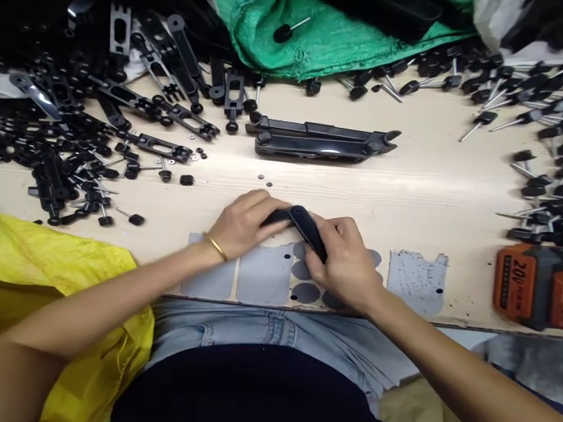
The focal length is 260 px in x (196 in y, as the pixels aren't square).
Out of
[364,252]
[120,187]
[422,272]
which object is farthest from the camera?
[422,272]

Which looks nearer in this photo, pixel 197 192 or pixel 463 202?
pixel 197 192

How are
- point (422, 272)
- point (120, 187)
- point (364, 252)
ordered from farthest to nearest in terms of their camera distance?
1. point (422, 272)
2. point (120, 187)
3. point (364, 252)

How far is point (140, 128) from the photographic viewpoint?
306 millimetres

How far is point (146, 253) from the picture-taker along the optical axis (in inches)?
12.00

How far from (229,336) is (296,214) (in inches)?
8.12

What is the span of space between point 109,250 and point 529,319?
18.73 inches

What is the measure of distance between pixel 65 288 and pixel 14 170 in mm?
219

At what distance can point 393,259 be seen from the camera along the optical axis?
0.340 metres

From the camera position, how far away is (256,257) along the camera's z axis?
31.7cm

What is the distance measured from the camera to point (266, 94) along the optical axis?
0.327 m

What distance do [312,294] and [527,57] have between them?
0.434 meters

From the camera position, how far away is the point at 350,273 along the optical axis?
26.6cm

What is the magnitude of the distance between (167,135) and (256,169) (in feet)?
0.418

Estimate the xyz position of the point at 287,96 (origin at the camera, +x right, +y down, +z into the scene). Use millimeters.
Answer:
(3, -183, 329)

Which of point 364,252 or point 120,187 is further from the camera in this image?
point 120,187

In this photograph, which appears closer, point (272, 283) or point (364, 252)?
point (364, 252)

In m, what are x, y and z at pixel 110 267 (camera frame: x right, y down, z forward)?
(-0.212, 0.093, 0.282)

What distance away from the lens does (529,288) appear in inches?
12.47

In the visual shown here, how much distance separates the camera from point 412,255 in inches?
13.50

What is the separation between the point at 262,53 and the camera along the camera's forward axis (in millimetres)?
302

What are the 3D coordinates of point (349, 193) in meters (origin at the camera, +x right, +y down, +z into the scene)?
(0.079, -0.028, 0.337)

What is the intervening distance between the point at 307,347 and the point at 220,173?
29.6cm
